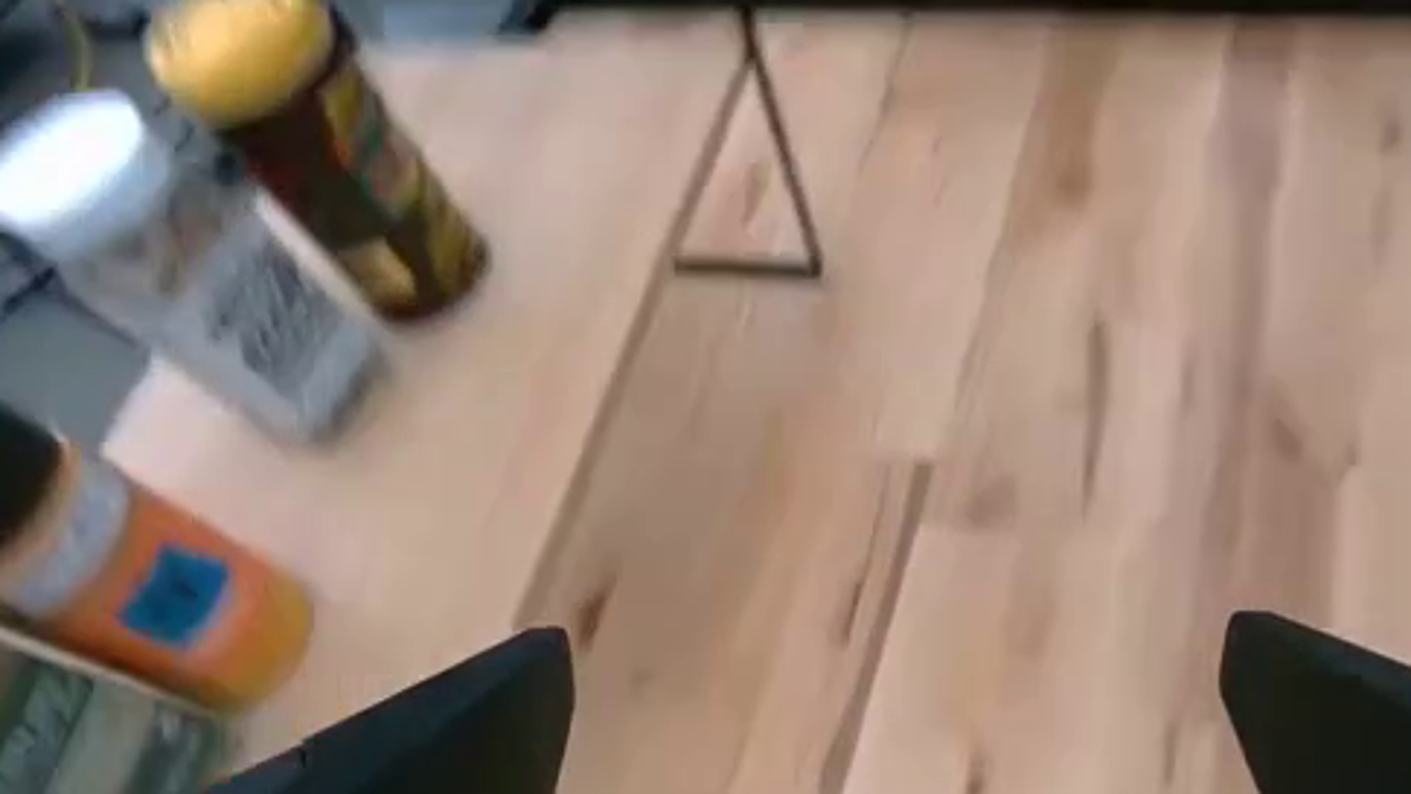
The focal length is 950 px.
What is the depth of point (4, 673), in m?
0.21
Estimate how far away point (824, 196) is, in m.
0.54
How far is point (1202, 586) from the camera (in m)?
0.39
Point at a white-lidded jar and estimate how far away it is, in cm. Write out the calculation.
Location: (152, 237)
Edges: (134, 332), (241, 176)
Size in pixels = √((241 - 134)² + (332 - 176)²) = 189 px
Physical size ≈ 5.3 cm
Distance from the camera = focal length × physical size / size in pixels = 950 × 5.3 / 189 = 26.6 cm
